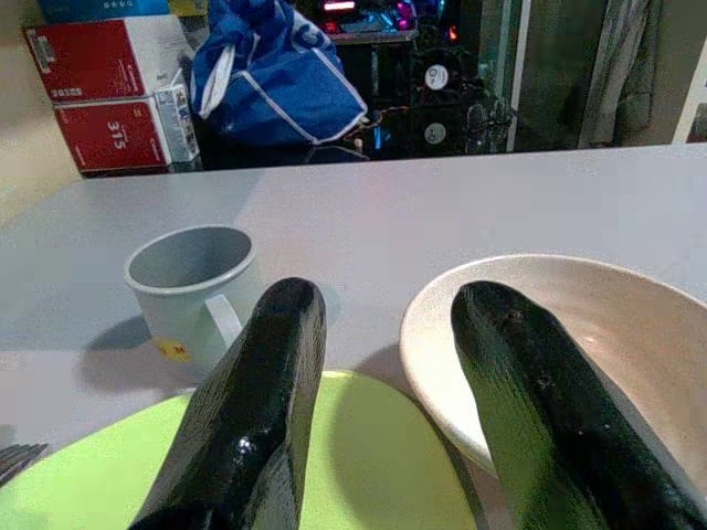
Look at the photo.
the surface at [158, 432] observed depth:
0.25m.
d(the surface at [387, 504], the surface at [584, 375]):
0.17m.
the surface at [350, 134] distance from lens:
0.75m.
